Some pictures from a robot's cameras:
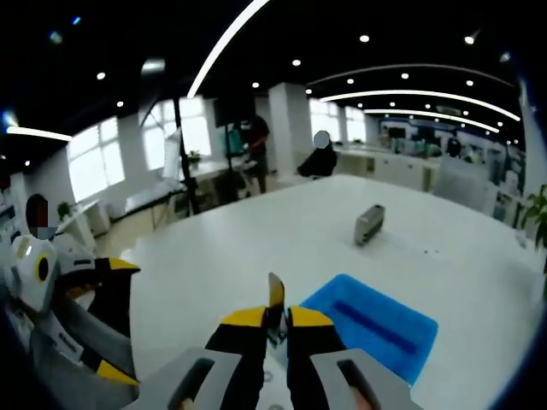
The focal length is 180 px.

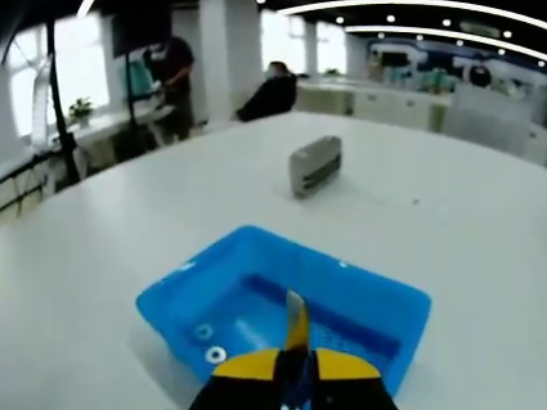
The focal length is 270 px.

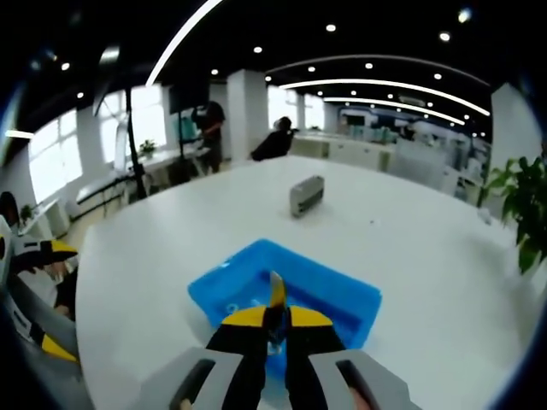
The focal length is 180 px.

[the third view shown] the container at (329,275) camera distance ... 188 mm
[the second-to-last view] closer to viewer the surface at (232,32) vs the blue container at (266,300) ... the blue container at (266,300)
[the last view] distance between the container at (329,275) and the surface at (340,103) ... 6097 mm
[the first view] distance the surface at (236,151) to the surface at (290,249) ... 1520 mm
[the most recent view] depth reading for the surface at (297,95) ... 4790 mm
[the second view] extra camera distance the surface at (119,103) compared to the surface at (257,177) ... 3070 mm
